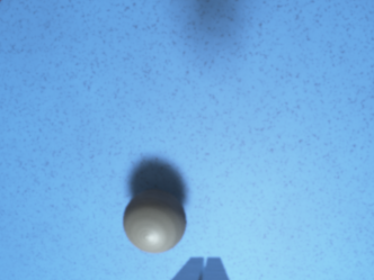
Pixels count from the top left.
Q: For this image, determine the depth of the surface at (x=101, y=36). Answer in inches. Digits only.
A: 7.8
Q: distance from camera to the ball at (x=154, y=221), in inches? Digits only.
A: 7.1
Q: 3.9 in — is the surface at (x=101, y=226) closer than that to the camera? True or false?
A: False
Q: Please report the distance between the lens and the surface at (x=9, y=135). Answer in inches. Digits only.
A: 8.8
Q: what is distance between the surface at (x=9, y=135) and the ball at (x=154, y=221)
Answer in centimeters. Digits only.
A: 13.1
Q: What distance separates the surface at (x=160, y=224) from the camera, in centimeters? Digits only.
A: 18.2
